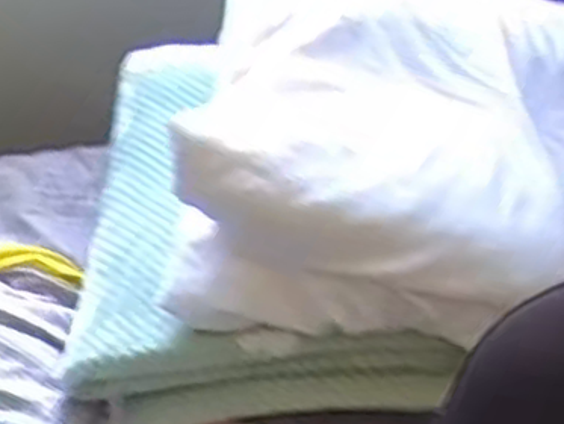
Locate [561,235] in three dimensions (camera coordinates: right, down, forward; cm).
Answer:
(24.3, 2.0, 84.8)

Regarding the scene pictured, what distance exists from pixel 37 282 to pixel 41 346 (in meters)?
0.08

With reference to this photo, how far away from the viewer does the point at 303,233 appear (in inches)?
33.80

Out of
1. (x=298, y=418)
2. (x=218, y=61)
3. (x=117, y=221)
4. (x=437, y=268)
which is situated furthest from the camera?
(x=218, y=61)

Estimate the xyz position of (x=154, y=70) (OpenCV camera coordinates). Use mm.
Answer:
(-140, -155, 1087)

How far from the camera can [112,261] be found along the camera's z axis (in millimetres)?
999

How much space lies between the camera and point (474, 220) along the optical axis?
856mm

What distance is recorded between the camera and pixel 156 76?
1080 mm

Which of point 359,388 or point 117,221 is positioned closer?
point 359,388

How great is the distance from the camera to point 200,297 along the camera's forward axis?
34.54 inches

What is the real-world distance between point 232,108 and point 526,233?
29.3cm

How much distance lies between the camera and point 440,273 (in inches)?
32.46

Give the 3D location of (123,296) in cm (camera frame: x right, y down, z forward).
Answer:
(-15.6, 8.2, 95.7)

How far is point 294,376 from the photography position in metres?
0.89

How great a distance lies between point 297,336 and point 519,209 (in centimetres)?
22.5

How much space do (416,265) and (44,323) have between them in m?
0.40

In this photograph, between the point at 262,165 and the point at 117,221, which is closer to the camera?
the point at 262,165

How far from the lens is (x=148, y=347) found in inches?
35.65

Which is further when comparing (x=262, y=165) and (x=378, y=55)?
(x=378, y=55)

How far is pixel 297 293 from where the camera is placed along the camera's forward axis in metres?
0.85

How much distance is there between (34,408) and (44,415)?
1.3 centimetres

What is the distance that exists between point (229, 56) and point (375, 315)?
0.45 m

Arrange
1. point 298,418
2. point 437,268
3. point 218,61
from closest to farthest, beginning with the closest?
1. point 437,268
2. point 298,418
3. point 218,61
